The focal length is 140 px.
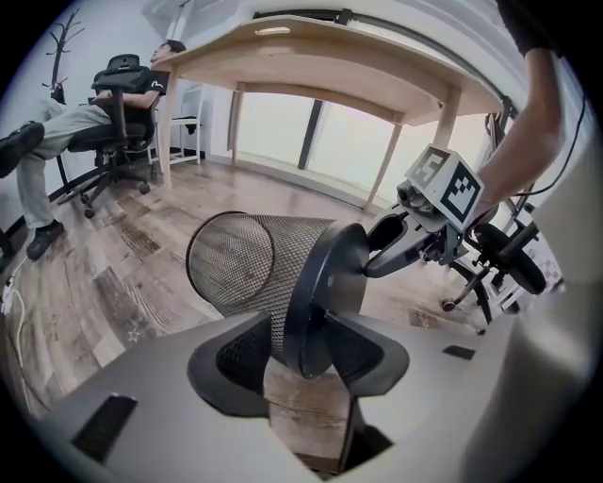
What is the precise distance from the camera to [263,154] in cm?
140.3

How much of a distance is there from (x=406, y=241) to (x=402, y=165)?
139.0cm

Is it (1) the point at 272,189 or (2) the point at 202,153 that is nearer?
(1) the point at 272,189

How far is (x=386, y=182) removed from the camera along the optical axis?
1197 millimetres

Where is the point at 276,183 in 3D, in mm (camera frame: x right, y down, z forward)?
(-187, -463, 1072)

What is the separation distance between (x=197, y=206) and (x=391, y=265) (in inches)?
32.08

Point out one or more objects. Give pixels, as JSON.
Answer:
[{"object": "wastebasket", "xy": [317, 283]}, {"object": "wooden table", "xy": [330, 67]}]

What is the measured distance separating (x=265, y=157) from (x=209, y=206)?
1076mm

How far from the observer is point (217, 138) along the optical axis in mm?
1179

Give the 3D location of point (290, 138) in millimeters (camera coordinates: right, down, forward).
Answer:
(-95, -1041, 1241)

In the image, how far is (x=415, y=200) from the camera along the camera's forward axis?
15.8 centimetres

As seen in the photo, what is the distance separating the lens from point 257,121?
1.204 m

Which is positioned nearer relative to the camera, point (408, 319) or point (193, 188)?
point (408, 319)

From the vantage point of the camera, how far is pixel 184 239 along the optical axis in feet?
1.484

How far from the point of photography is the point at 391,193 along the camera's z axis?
48.93 inches

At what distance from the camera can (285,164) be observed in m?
1.321

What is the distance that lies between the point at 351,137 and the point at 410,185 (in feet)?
4.397

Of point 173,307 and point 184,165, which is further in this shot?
point 184,165
